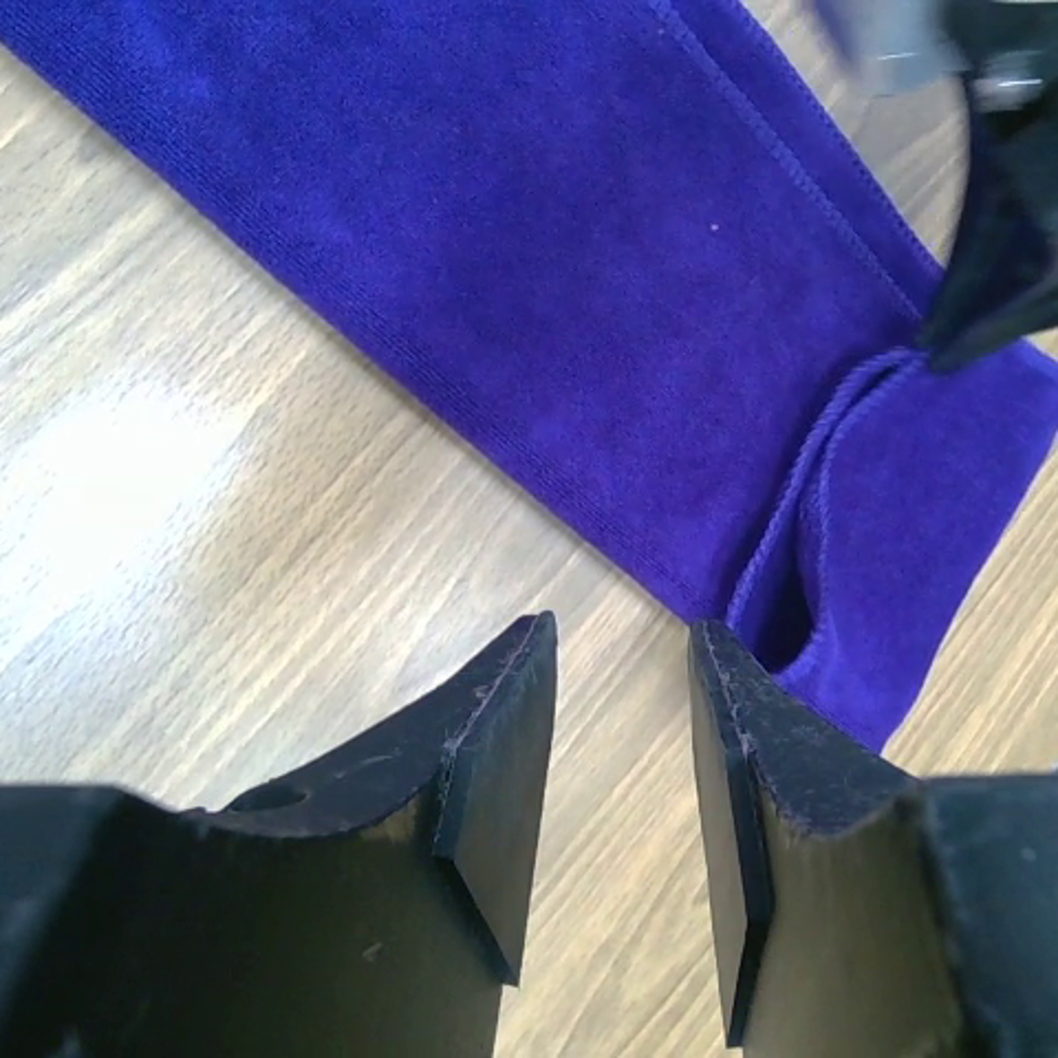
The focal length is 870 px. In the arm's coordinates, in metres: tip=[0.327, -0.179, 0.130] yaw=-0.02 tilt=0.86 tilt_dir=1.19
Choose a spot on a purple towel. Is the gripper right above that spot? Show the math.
Purple towel: at (591, 221)
Spot straight below the gripper: (484, 560)
Error right in the picture ~ 0.032 m
Error up in the picture ~ 0.100 m
Picture right, in the arm's axes = (cos(yaw), sin(yaw)) = (cos(-0.02), sin(-0.02)) = (1.000, -0.020)
Picture up, in the arm's axes = (-sin(yaw), cos(yaw)) = (0.020, 1.000)
Move = error right * picture right + error up * picture up = 0.032 * (1.000, -0.020) + 0.100 * (0.020, 1.000) = (0.034, 0.099) m
New position = tip + move = (0.327, -0.179) + (0.034, 0.099) = (0.361, -0.080) m
Length of the move = sqrt(0.034**2 + 0.099**2) = 0.105 m
Lined up (within 0.02 m)? 0.105 >= 0.02, so no
